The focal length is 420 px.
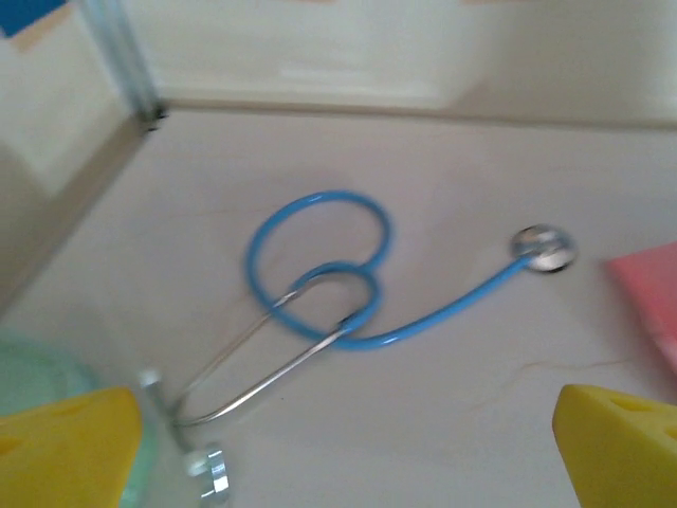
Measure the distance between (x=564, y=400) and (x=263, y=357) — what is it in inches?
9.32

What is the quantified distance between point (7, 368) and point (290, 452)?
157 millimetres

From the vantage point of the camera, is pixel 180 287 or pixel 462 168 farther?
pixel 462 168

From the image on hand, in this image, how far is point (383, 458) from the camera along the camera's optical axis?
0.25 meters

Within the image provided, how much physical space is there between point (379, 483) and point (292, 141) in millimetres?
356

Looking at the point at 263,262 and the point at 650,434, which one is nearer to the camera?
the point at 650,434

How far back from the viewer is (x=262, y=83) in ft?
1.69

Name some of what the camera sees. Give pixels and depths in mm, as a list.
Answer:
- salmon-pink folded paper plane (646, 295): 290 mm
- blue looped stethoscope (317, 197): 400 mm

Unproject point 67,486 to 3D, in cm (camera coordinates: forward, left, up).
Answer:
(7.1, 4.7, -4.0)

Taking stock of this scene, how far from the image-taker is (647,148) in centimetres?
42.7

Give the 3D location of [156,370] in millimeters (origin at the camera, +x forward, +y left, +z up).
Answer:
(295, 130, -84)

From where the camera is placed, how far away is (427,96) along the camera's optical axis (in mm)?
493

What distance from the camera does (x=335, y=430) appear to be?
0.26 m

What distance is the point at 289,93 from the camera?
0.52 m

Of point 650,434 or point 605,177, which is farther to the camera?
point 605,177

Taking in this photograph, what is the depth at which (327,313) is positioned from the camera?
0.32 m

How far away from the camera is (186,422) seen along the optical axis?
0.871 feet

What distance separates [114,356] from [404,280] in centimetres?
22.8
